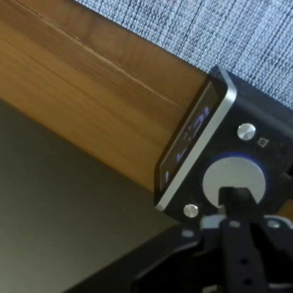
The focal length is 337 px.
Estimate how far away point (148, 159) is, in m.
0.287
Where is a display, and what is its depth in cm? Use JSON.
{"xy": [188, 137], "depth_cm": 21.9}
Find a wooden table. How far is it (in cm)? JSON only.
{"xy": [71, 91], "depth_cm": 27.5}
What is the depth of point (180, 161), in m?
0.211
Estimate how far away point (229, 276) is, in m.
0.091
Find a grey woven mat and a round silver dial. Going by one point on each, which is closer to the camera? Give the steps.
Grey woven mat: at (269, 41), depth ≈ 23.2 cm
Round silver dial: at (233, 172), depth ≈ 20.0 cm
Compare the depths: 20.0 < 23.2
Answer: round silver dial
